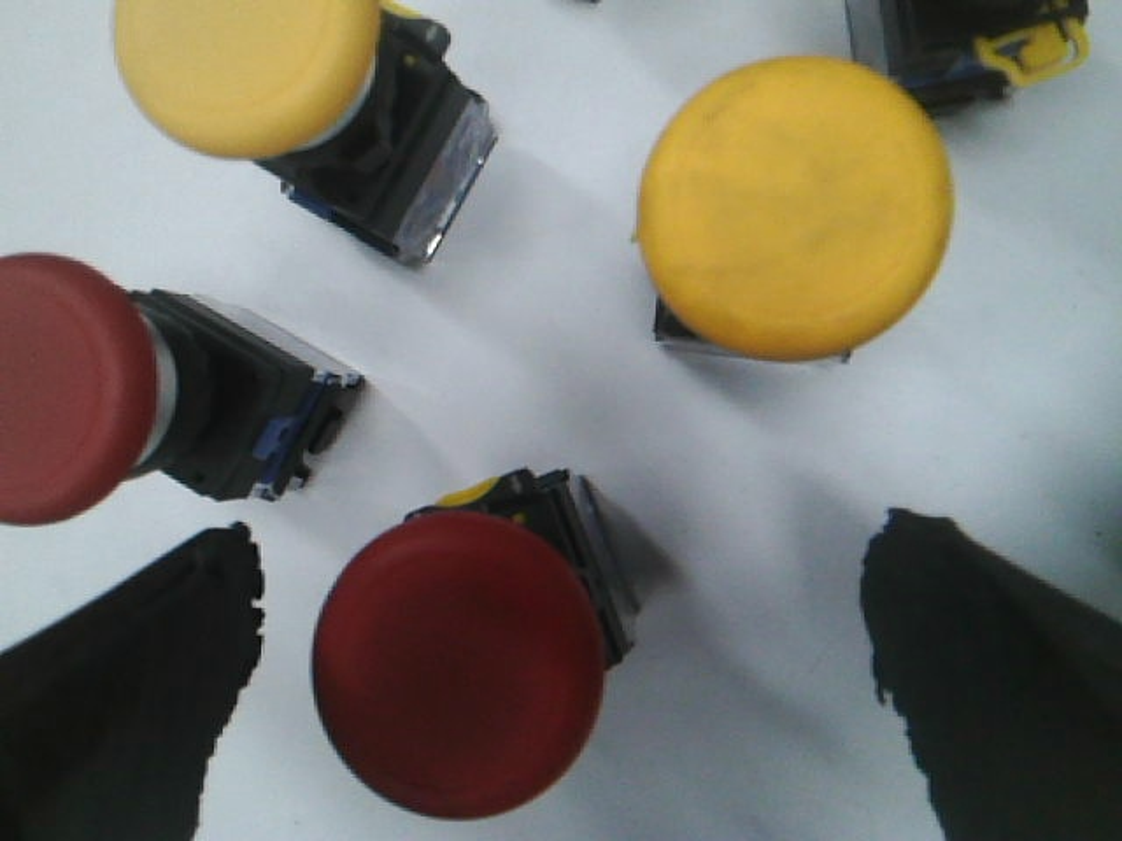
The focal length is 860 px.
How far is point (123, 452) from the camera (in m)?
0.118
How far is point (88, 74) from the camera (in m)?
0.202
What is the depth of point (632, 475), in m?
0.180
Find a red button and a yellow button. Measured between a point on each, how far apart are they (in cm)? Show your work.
Red button: pixel (458, 656), depth ≈ 10.8 cm
Yellow button: pixel (796, 197), depth ≈ 10.5 cm
Difference across the image ≈ 7.0 cm
Depth difference = 10.8 - 10.5 = 0.3 cm
Straight-line distance = √(difference across the image² + depth difference²) = √(7.0² + 0.3²) = 7.0 cm
